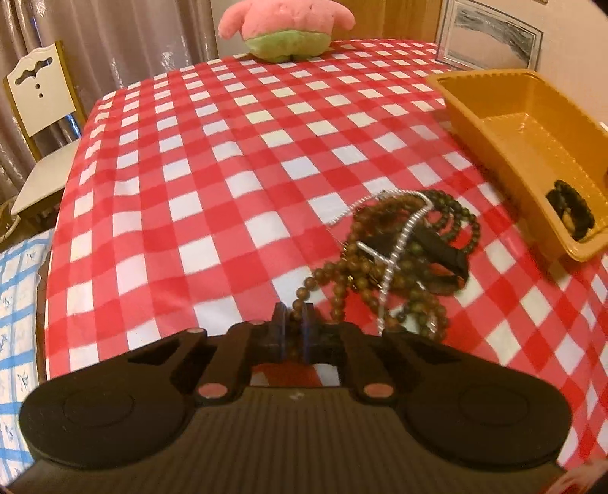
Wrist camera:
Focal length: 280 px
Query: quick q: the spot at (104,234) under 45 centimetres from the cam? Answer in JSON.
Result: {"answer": true}
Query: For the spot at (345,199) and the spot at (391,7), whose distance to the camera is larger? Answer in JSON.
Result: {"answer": "spot at (391,7)"}
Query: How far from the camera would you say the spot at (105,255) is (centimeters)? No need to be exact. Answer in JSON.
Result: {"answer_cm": 19}
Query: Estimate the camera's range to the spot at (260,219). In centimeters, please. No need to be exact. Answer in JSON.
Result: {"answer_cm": 21}
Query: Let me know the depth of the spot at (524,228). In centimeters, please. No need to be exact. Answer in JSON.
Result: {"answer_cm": 20}
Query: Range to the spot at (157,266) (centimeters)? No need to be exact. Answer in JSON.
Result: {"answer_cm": 19}
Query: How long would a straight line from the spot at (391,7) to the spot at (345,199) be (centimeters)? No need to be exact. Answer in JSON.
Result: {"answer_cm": 61}
